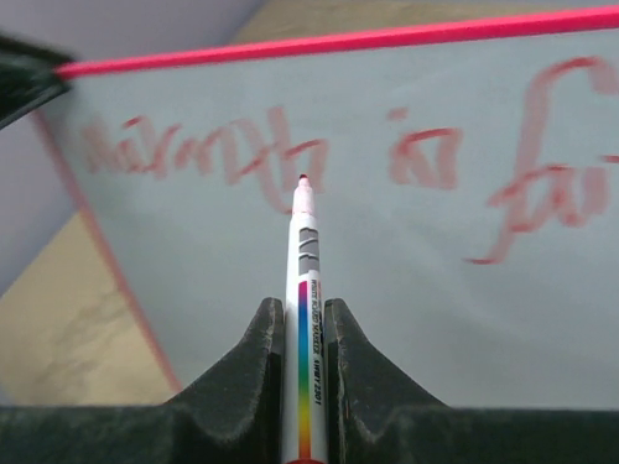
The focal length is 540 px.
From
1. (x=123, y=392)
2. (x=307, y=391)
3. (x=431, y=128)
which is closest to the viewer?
(x=307, y=391)

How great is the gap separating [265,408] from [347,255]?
195 mm

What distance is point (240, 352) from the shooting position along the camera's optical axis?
4.02 inches

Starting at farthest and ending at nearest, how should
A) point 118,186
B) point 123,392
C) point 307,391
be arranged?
point 123,392, point 118,186, point 307,391

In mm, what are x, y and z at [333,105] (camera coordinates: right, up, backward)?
(10, 53, -229)

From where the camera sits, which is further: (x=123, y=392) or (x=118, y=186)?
(x=123, y=392)

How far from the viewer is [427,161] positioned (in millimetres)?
221

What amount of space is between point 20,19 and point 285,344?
710 millimetres

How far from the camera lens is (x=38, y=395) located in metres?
0.572

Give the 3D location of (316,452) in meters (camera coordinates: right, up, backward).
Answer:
(0.001, -0.041, -0.099)

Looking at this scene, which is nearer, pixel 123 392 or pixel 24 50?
pixel 24 50

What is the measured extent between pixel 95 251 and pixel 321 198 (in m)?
0.503

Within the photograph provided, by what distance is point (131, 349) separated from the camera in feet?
1.833

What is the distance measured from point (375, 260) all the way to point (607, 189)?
4.30 inches

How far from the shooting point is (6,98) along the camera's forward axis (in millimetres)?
297

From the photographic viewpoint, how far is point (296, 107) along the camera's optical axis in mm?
240

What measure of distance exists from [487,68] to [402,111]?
3.7 centimetres

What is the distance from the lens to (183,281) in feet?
1.199

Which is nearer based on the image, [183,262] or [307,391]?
[307,391]

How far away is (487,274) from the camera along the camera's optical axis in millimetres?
236

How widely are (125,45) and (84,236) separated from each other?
28.3cm

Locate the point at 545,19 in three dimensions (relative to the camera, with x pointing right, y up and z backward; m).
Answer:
(0.075, 0.068, -0.173)

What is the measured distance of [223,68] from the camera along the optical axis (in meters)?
0.249
